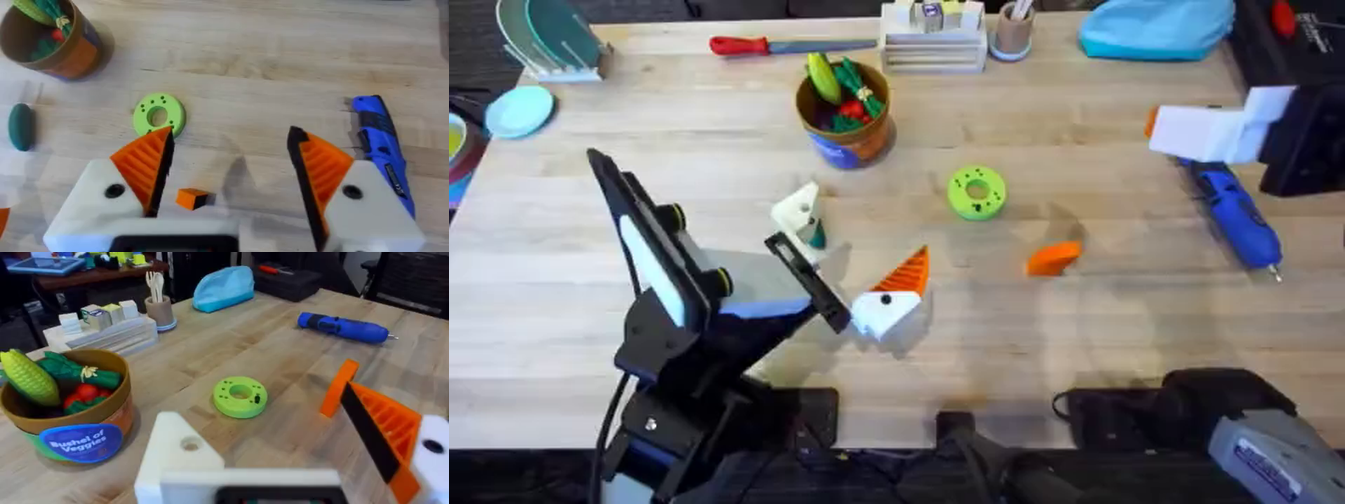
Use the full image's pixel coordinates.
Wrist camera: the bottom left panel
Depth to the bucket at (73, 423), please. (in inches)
Estimated at 10.3 in.
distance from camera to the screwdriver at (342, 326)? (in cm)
Approximately 60.4 cm.
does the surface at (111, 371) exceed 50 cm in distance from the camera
no
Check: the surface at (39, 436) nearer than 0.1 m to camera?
no
